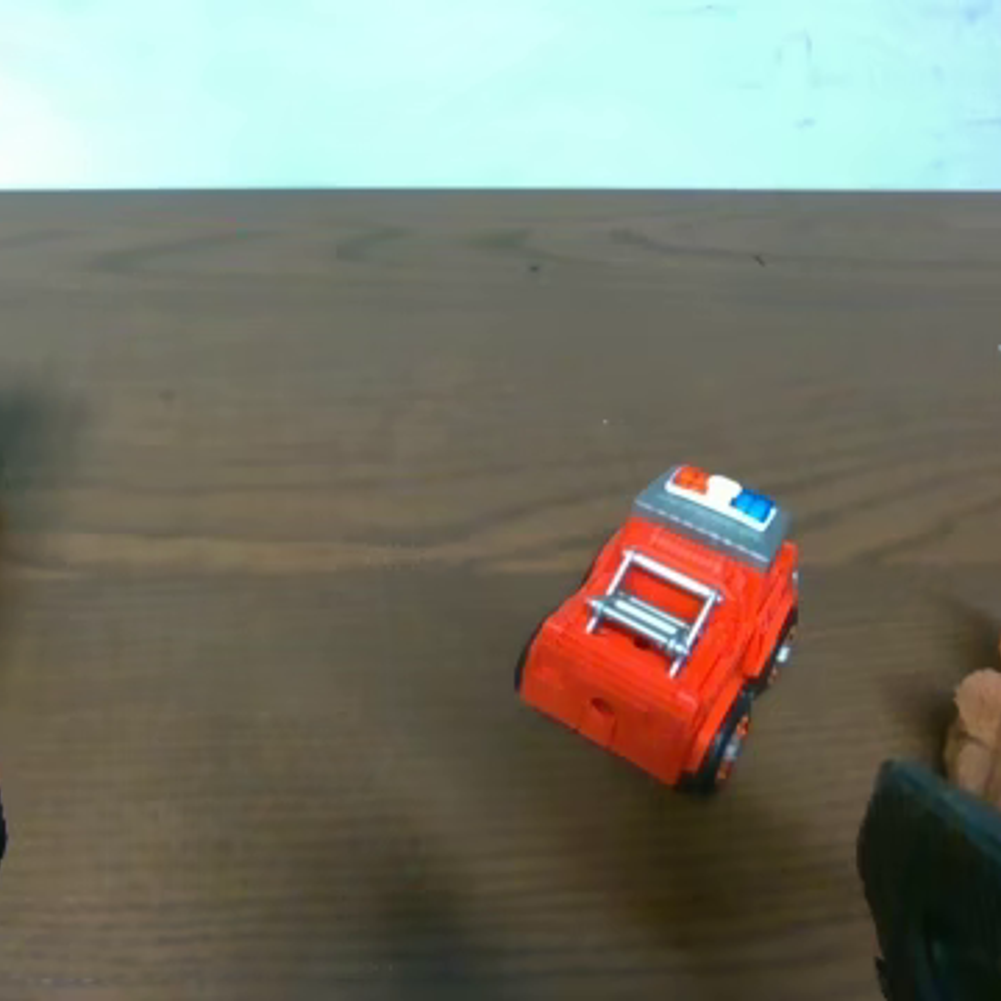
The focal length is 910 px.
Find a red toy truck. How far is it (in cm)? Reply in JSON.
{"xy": [657, 652], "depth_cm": 23.4}
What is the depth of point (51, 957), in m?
0.224
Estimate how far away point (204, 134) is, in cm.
55.6
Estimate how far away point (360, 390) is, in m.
0.414
